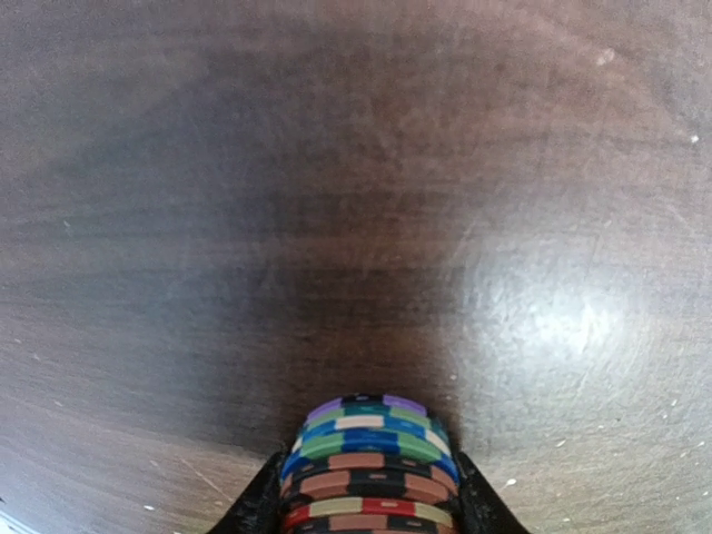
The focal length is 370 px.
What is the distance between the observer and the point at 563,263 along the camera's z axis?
0.226 ft

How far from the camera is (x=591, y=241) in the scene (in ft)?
0.219

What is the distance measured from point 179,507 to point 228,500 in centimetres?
2.9

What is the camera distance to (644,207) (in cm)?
6.3

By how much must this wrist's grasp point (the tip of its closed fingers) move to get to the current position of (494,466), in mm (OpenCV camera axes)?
(36, 2, 2)

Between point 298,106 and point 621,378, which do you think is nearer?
point 298,106

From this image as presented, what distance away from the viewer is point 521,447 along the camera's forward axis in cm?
9.2

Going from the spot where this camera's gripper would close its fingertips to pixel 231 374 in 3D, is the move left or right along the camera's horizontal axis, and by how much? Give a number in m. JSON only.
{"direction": "left", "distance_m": 0.033}

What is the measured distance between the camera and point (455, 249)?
0.225ft

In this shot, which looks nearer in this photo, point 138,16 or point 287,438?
point 138,16

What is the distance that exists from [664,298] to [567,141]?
0.048m

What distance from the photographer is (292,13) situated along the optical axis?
52 millimetres

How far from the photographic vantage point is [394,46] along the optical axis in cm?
5.4

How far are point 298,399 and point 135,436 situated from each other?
64 mm

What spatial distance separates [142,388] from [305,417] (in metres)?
0.047

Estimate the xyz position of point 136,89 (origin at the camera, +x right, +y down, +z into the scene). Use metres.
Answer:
(-0.044, -0.036, 0.057)

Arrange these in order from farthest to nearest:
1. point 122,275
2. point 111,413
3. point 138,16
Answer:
point 111,413, point 122,275, point 138,16

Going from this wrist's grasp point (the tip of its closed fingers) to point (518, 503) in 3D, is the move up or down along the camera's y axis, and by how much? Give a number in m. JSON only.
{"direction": "down", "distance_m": 0.024}

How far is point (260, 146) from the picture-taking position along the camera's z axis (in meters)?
0.062

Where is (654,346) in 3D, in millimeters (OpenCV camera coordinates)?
(76, 18, 77)

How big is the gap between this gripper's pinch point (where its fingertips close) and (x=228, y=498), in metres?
0.056

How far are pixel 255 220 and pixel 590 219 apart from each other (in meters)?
0.065

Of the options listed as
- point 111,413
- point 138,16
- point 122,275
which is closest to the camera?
point 138,16

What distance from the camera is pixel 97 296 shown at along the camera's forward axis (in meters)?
0.076

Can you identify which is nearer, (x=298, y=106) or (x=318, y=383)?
(x=298, y=106)

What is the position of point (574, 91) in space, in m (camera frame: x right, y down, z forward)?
(0.038, -0.034, 0.055)
